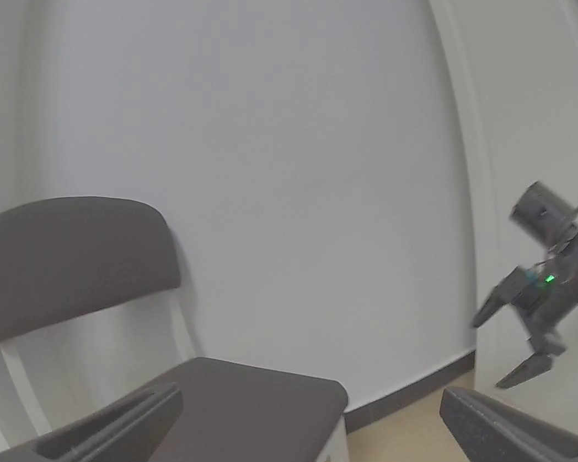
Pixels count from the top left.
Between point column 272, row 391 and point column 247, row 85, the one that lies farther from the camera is point column 247, row 85.
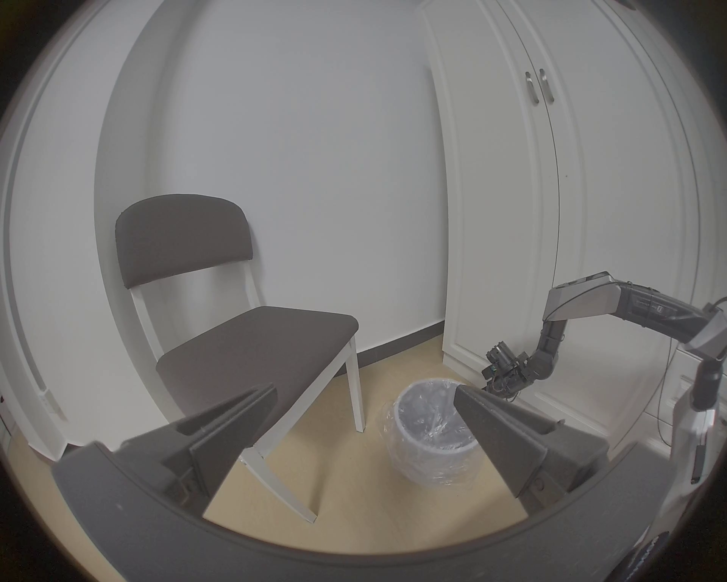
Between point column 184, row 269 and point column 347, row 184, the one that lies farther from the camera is point column 347, row 184.
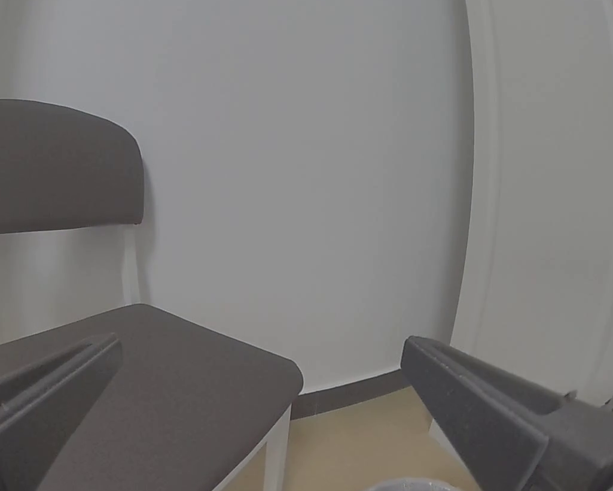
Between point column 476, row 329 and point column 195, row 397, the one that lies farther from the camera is point column 476, row 329.
